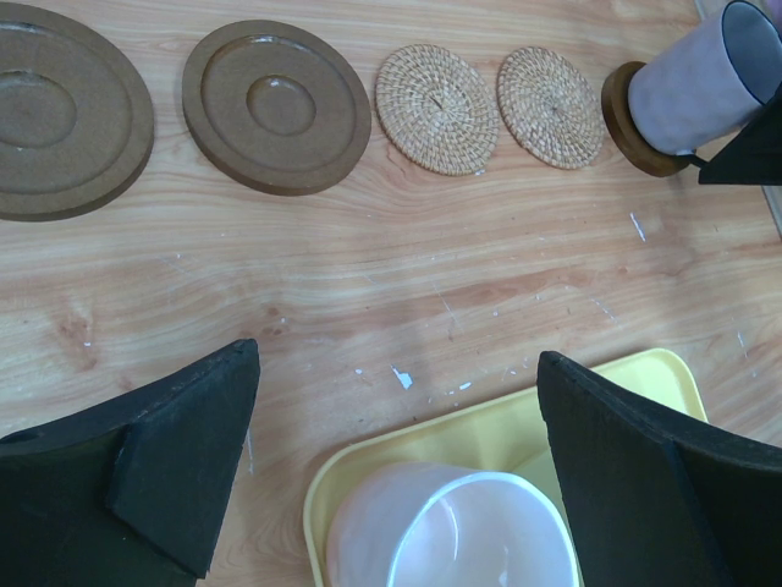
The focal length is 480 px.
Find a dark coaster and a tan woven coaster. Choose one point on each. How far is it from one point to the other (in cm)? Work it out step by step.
Dark coaster: at (275, 104), depth ~ 28.1 cm
Tan woven coaster: at (435, 103), depth ~ 33.2 cm
Difference across the image ~ 10.1 cm
Depth difference = 33.2 - 28.1 = 5.1 cm
Distance = sqrt(difference across the image**2 + depth difference**2) = sqrt(10.1**2 + 5.1**2) = 11.3 cm
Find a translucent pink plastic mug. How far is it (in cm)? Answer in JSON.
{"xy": [473, 519], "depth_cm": 23.9}
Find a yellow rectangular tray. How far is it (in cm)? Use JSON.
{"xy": [497, 434], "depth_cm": 29.6}
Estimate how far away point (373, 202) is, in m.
0.30
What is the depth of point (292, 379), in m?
0.26
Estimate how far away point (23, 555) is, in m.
0.06
